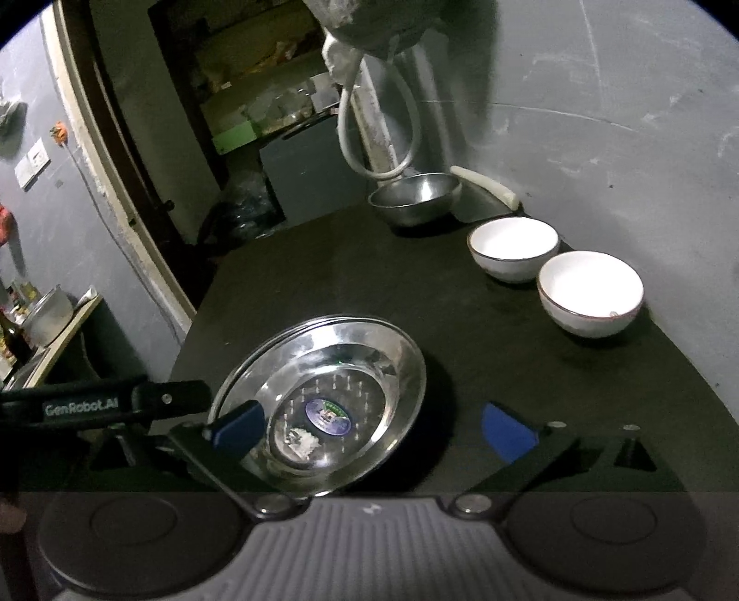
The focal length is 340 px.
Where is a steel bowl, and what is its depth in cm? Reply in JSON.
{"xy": [404, 207], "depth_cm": 39.8}
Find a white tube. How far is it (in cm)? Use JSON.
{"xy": [398, 82], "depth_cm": 57.5}
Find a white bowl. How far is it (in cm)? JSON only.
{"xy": [591, 293], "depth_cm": 24.4}
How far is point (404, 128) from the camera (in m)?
0.709
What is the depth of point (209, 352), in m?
0.377
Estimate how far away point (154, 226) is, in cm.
89.1
